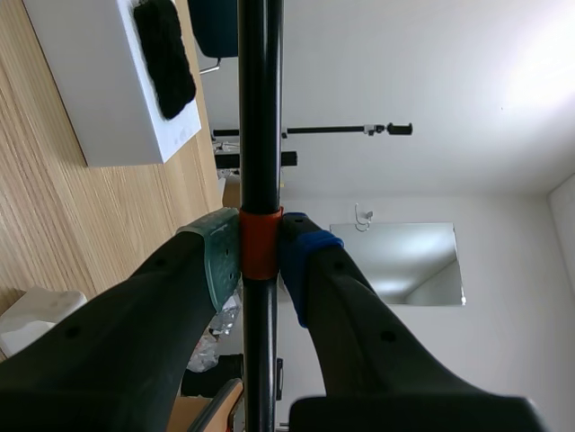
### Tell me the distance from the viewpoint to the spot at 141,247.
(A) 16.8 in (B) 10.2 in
(A) 16.8 in

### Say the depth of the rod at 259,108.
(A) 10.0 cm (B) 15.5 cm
(A) 10.0 cm

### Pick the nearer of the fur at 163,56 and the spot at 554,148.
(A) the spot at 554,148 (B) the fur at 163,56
(B) the fur at 163,56

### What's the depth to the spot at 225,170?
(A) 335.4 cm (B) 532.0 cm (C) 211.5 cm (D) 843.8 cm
(C) 211.5 cm

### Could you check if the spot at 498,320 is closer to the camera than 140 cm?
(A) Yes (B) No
(B) No

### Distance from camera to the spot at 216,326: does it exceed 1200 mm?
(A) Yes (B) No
(A) Yes

